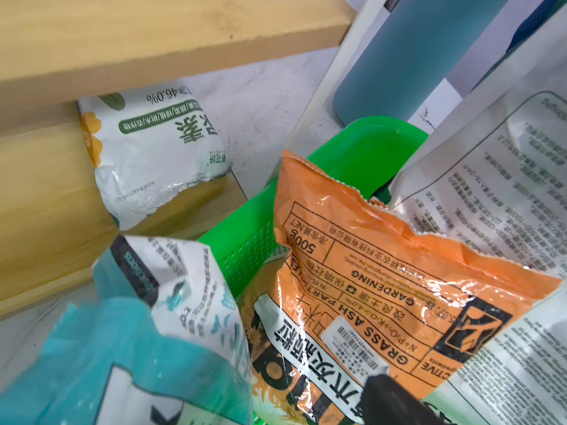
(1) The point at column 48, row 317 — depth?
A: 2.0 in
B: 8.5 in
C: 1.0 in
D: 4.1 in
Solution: B
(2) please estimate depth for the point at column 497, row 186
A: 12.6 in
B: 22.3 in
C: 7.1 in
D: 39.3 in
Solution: C
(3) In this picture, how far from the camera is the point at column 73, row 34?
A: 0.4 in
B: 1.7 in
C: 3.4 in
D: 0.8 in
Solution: C
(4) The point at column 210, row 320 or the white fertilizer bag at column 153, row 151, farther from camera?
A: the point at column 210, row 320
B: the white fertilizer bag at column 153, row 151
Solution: B
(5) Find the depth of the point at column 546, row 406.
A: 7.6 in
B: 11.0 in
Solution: A
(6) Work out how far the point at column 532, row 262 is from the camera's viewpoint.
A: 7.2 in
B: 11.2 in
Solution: A
